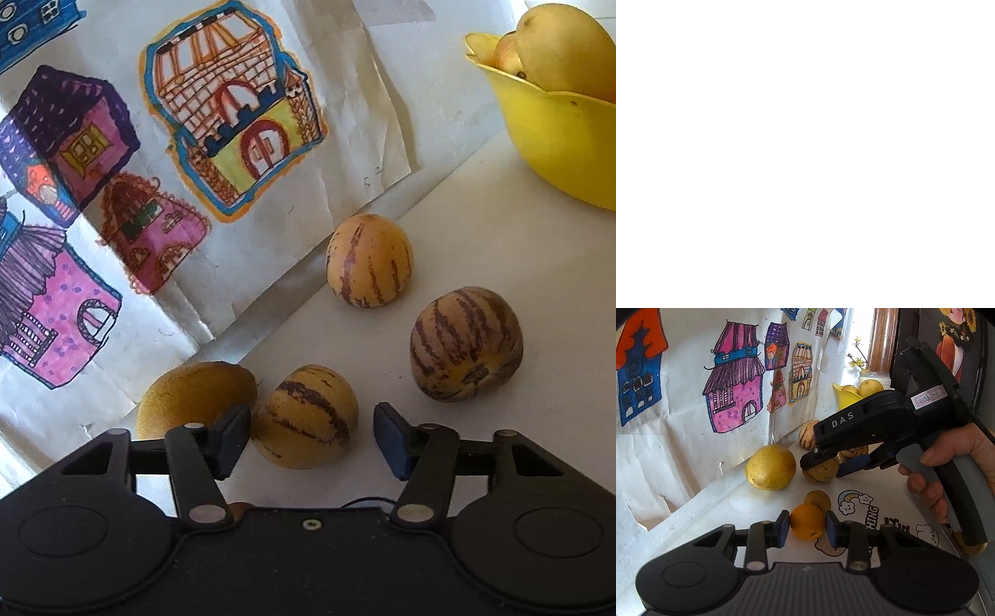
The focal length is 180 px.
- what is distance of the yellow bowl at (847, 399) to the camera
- Somewhere near 14.7 inches.
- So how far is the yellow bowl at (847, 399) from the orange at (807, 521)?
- Straight line: 12.9 inches.
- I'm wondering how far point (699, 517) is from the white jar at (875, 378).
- Close to 16.3 inches.
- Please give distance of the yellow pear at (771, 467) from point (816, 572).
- Estimated: 5.5 inches.
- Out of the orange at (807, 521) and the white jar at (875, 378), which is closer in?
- The orange, by the look of it.
